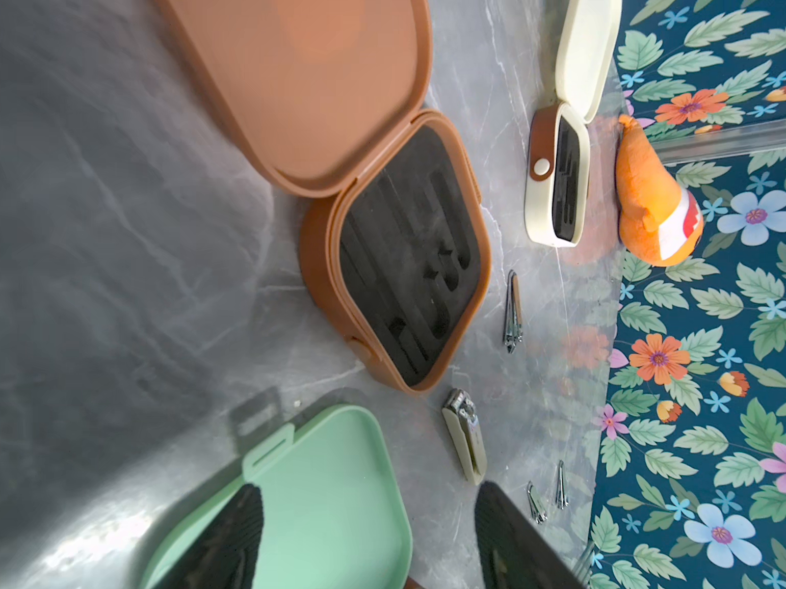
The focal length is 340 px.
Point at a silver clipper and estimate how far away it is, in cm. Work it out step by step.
Position in the image: (512, 311)
Opposite edges: (512, 270), (512, 352)
Size in pixels = 352 − 270 = 82 px
True size ≈ 6.5 cm
Depth = focal length × true size ÷ size in pixels = 340 × 6.5 ÷ 82 = 27.0 cm
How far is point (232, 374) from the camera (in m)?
0.120
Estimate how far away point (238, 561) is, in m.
0.077
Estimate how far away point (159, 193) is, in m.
0.099
